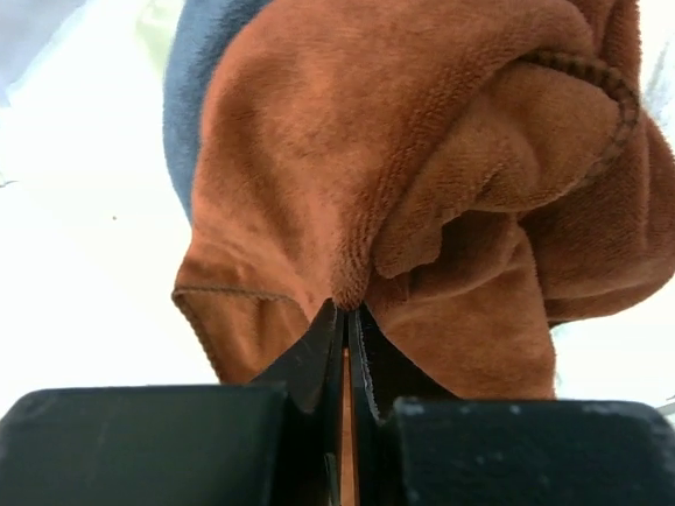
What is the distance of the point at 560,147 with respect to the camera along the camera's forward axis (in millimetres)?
122

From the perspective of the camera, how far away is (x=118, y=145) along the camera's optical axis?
31.7 centimetres

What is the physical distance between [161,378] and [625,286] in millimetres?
320

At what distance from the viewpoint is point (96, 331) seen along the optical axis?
1.212 feet

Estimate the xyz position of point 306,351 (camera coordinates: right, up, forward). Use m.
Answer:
(-0.007, -0.021, 0.098)

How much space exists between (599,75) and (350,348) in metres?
0.098

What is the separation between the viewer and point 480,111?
12.0 cm

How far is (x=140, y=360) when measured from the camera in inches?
14.15

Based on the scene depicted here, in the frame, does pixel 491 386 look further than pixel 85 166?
No

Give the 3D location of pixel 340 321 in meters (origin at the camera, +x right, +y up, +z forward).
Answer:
(0.001, -0.018, 0.120)

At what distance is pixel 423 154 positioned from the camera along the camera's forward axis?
0.117 meters

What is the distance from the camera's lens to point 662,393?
8.47 inches

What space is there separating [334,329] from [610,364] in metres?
0.178

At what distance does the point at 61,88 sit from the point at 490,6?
1.042 feet

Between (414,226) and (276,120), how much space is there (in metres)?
0.052

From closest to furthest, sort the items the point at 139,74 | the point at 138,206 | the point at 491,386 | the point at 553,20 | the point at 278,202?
1. the point at 553,20
2. the point at 278,202
3. the point at 491,386
4. the point at 139,74
5. the point at 138,206

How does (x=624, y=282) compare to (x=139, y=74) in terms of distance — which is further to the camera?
(x=139, y=74)

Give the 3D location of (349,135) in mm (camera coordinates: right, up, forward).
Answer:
(3, 31, 122)

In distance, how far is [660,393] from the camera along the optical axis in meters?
0.216

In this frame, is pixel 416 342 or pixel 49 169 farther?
pixel 49 169

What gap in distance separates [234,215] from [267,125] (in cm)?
3.4

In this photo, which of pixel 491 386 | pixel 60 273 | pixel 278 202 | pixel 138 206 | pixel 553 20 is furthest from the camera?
pixel 60 273

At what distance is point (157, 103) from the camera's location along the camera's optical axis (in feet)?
0.975
